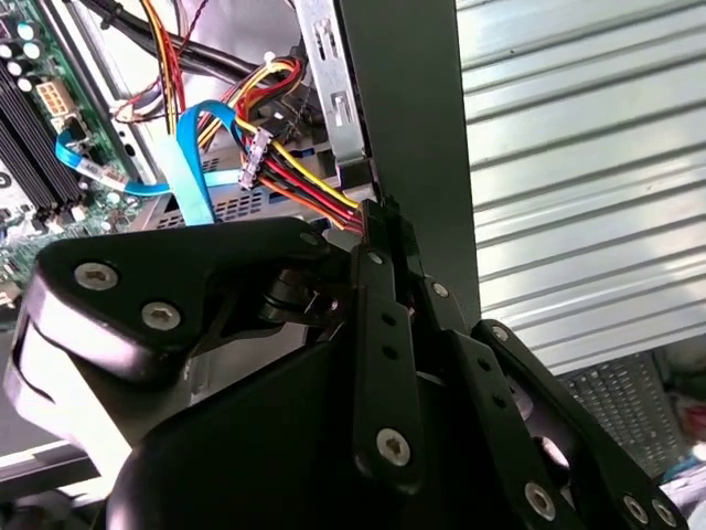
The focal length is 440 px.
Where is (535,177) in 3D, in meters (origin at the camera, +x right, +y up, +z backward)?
(0.157, 0.073, -0.371)

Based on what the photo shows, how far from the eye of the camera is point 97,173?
250mm

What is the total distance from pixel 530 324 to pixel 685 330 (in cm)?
20.8

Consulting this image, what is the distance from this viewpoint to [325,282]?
111mm

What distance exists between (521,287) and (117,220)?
367mm

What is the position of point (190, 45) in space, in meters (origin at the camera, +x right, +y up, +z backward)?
(-0.085, 0.115, -0.229)

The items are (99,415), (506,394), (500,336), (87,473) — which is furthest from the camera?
(87,473)

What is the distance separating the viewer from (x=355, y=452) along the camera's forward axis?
0.198ft

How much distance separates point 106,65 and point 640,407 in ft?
2.649

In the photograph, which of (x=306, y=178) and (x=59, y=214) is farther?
(x=59, y=214)

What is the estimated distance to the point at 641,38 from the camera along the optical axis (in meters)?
0.318

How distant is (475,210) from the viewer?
1.257ft

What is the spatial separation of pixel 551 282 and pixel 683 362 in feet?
1.129

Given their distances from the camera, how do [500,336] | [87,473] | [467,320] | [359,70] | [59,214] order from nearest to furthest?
1. [500,336]
2. [359,70]
3. [467,320]
4. [87,473]
5. [59,214]

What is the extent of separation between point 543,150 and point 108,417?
37.0 cm

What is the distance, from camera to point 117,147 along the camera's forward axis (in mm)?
294

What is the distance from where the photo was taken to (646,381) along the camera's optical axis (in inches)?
25.09

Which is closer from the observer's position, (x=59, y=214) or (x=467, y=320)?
(x=467, y=320)

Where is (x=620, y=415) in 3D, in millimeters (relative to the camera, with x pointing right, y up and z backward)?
(427, -243, -687)

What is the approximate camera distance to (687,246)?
43.9 centimetres

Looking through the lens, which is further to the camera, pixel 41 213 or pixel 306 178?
pixel 41 213

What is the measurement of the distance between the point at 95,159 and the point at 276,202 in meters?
0.158

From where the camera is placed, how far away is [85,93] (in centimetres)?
27.3
